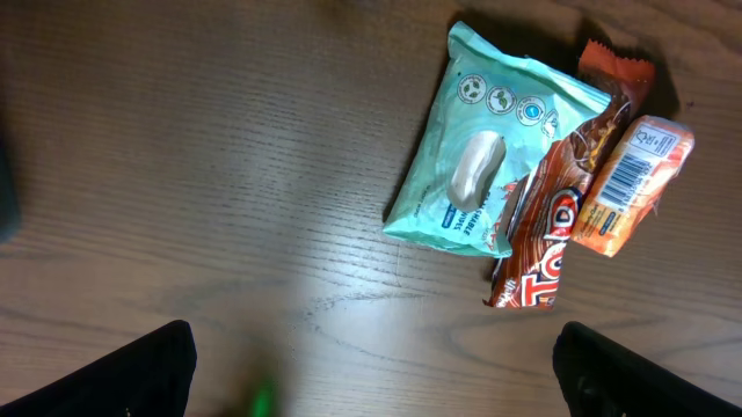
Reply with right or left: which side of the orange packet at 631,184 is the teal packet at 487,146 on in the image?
left
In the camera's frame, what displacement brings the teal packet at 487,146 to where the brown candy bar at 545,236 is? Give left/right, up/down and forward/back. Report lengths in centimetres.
4.4 centimetres right; 4.8 centimetres down; 3.3 centimetres forward
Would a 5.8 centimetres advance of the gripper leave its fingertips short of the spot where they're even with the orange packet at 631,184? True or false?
true
